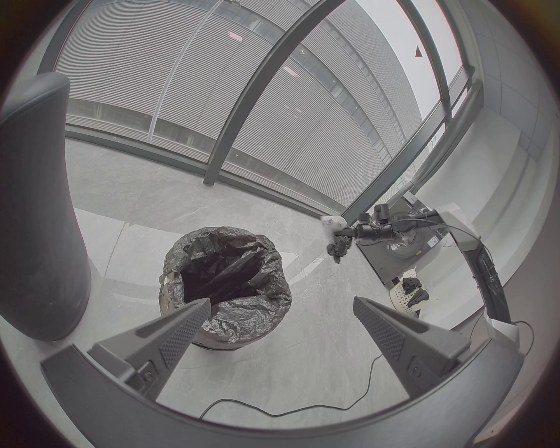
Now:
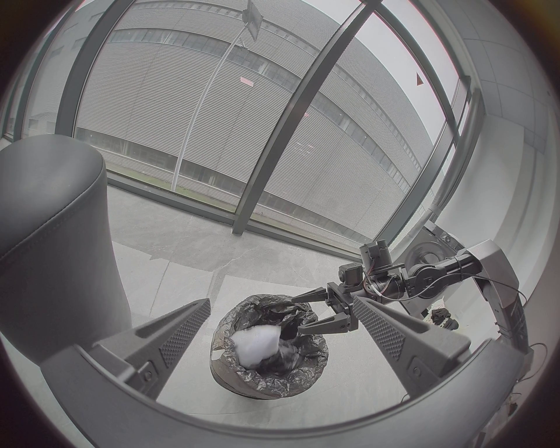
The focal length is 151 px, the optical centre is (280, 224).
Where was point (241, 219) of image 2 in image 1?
[211, 168]
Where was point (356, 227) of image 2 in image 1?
[334, 189]
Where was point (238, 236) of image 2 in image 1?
[209, 186]
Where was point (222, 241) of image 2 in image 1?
[192, 190]
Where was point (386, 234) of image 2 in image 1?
[362, 201]
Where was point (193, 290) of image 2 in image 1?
[156, 235]
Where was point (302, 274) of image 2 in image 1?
[275, 227]
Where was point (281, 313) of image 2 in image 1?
[241, 249]
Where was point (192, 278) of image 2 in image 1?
[156, 224]
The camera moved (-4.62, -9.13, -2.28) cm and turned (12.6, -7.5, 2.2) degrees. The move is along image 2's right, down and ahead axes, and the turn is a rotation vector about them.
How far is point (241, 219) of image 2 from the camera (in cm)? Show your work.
Match in image 1: (211, 168)
Lens distortion: too large to triangulate
Depth ≈ 89.7 cm
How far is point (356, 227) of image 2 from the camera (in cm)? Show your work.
Match in image 1: (334, 189)
Lens distortion: too large to triangulate
Depth ≈ 135.5 cm
